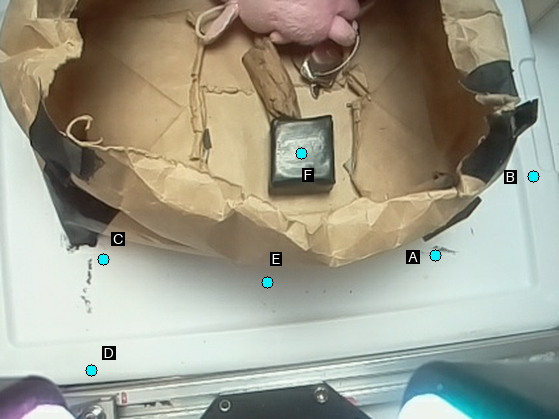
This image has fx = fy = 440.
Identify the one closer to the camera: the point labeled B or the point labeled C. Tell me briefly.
Going with the point labeled C.
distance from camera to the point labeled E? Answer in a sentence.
Its depth is about 11.4 inches.
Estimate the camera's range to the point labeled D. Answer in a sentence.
The point labeled D sits about 10.4 inches away.
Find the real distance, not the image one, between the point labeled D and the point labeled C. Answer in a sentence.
It's about 2.9 inches.
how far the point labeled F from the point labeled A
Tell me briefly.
About 4.6 inches.
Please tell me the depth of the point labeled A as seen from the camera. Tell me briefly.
Estimated at 12.1 inches.
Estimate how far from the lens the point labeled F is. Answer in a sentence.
It's about 11.2 inches away.
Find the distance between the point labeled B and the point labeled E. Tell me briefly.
Close to 8.0 inches.
